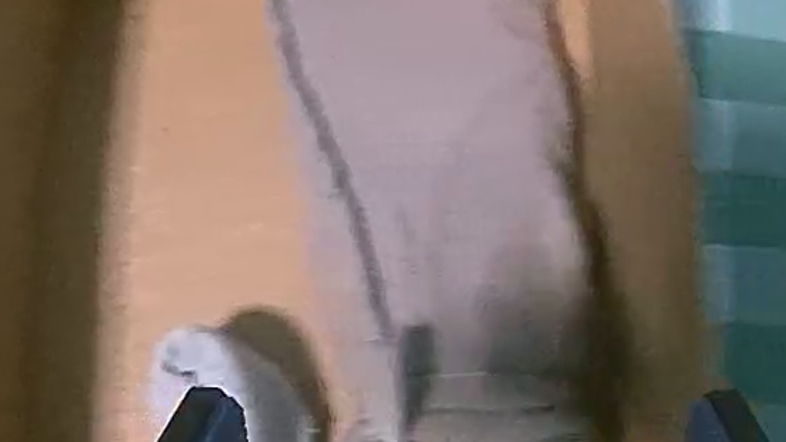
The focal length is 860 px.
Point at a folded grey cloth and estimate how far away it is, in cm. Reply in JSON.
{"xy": [437, 188], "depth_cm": 27.9}
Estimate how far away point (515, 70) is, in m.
0.291
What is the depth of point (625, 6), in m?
0.265
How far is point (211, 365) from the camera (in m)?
0.258
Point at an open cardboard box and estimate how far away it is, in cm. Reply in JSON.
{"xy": [2, 132], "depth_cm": 28.0}
